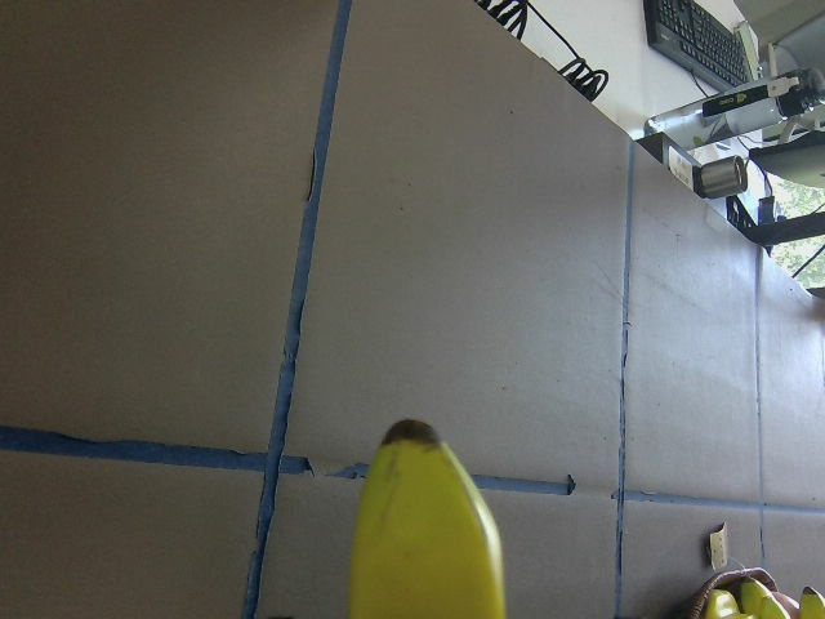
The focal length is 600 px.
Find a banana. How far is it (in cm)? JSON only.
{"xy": [426, 547], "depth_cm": 12.4}
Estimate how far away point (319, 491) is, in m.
0.36
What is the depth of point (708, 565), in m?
0.71
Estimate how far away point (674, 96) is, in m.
1.04
